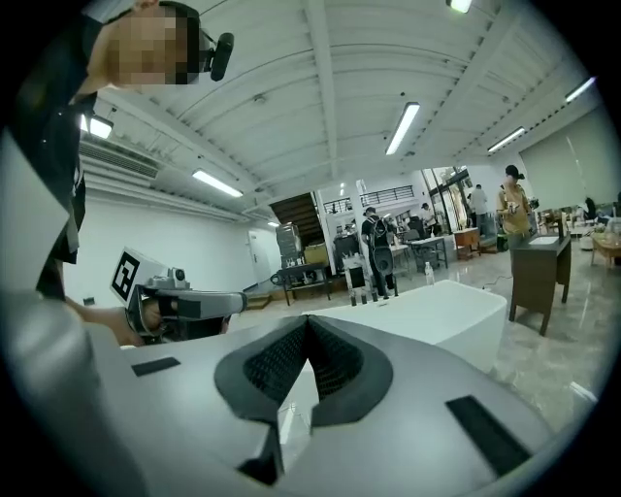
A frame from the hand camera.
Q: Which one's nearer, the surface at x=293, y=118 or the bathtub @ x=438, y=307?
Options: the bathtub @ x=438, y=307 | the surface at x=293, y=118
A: the bathtub @ x=438, y=307
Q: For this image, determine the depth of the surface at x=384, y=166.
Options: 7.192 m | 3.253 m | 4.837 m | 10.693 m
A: 3.253 m
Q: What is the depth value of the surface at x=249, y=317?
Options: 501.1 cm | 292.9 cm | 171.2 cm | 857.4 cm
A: 292.9 cm
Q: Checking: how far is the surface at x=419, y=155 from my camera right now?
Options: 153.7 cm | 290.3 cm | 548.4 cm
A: 290.3 cm
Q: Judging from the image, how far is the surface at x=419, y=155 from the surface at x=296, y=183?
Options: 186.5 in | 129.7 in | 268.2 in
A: 129.7 in
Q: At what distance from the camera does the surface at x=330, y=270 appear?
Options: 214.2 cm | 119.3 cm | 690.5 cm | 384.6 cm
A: 384.6 cm
